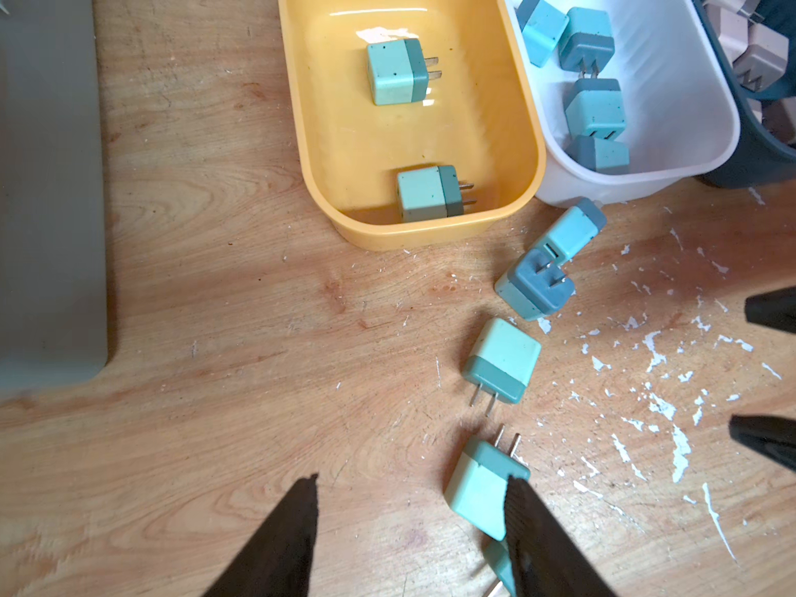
Find the gripper displacement, left-right and up-down in the camera view, that aligns it with the yellow tray seen at column 471, row 127. [cm]
=> 5.7 cm to the right, then 7.6 cm up
How far must I push the gripper forward so the fingertips line up with the yellow tray seen at column 471, row 127, in cm?
=> 27.7 cm
